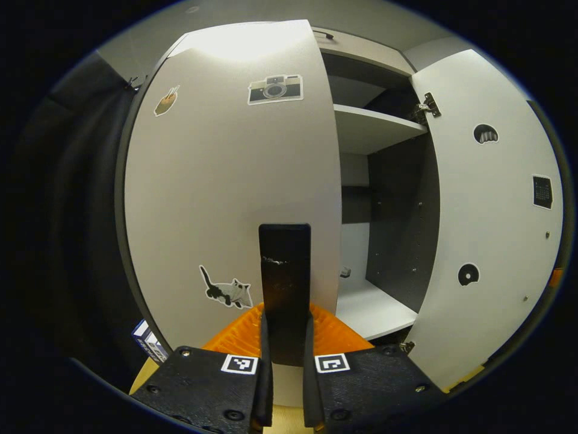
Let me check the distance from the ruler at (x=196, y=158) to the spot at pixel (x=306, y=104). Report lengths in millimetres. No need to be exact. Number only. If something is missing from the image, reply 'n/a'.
n/a
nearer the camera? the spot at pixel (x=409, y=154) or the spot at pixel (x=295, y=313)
spot at pixel (x=295, y=313)
